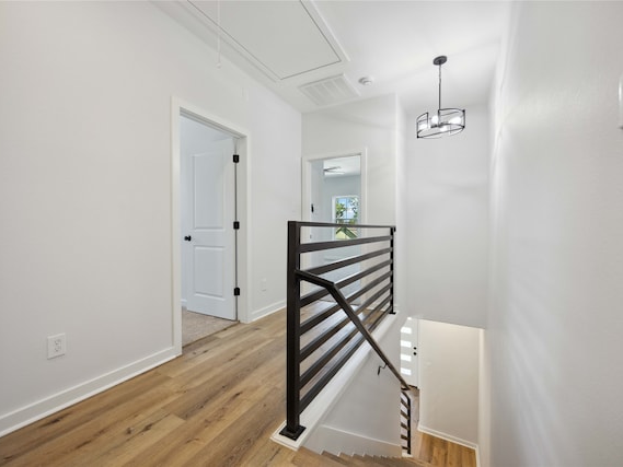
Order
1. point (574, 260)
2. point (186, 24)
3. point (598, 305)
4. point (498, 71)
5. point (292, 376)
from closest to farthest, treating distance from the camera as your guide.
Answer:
point (598, 305) < point (574, 260) < point (292, 376) < point (186, 24) < point (498, 71)

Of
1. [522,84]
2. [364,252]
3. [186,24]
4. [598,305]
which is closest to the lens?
[598,305]

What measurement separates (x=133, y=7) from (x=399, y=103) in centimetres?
289

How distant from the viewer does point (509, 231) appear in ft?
6.28

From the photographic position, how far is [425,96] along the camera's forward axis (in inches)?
138

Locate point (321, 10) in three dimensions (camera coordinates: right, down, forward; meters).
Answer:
(0.08, -1.72, 2.09)

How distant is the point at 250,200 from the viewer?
2.93 metres

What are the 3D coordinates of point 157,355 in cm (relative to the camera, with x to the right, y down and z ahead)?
(-113, 90, 198)

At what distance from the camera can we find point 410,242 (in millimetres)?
4099

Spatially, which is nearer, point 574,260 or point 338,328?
point 574,260

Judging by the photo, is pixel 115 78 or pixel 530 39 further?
pixel 115 78

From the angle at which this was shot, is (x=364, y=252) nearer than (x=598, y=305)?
No

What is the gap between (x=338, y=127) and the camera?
3.66 meters

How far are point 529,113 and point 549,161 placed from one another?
50cm

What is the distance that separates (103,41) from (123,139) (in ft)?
1.98

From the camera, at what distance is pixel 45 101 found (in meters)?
1.46

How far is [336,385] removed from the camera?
173 cm

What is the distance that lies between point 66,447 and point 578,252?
2.17 meters

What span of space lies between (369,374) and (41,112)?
2792mm

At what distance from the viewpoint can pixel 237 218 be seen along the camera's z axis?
2964 millimetres

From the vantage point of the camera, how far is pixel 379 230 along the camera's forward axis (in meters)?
3.53

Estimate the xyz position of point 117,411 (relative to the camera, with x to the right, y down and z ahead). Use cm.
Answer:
(-106, 98, 148)

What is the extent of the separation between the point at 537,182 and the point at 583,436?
986mm
